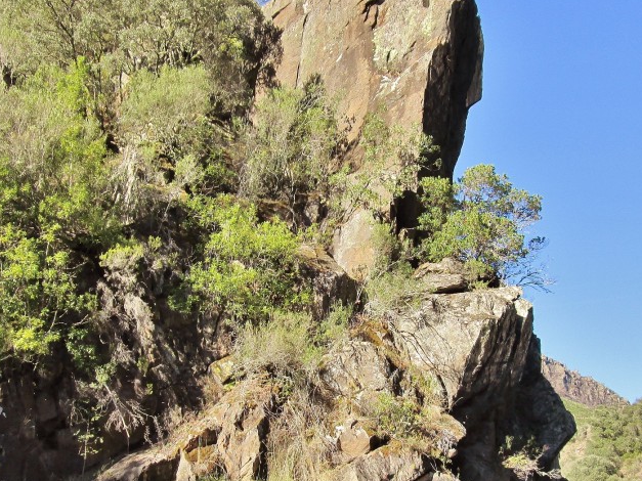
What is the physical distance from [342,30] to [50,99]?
10825 mm

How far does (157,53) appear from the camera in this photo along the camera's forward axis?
25039 mm

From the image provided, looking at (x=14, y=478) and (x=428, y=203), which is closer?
(x=14, y=478)

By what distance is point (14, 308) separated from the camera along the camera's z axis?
53.1ft

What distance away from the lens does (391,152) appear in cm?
2297

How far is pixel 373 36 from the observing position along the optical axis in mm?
25610

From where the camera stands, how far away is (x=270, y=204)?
23.1 metres

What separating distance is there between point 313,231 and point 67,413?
29.4ft

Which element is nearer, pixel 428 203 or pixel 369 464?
pixel 369 464

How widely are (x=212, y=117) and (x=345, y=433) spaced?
12855mm

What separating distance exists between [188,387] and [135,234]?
4277mm

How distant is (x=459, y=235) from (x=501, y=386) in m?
4.74

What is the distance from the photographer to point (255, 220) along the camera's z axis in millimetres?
20915

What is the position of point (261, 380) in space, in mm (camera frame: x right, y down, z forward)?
(-1413, 3335, 17249)

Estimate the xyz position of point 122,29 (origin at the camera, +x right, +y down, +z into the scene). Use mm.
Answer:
(-6723, -7138, 25370)

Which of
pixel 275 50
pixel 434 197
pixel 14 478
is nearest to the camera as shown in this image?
pixel 14 478

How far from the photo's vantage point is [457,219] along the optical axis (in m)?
21.2

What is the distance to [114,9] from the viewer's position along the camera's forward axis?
83.9ft

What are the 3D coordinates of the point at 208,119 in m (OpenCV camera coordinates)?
(-3.52, -3.78, 23.23)

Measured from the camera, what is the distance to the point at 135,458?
52.2 ft

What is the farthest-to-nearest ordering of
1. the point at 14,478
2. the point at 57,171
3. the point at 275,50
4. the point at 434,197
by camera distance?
the point at 275,50, the point at 434,197, the point at 57,171, the point at 14,478

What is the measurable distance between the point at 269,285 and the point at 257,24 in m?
12.9

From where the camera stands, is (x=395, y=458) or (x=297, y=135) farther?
(x=297, y=135)
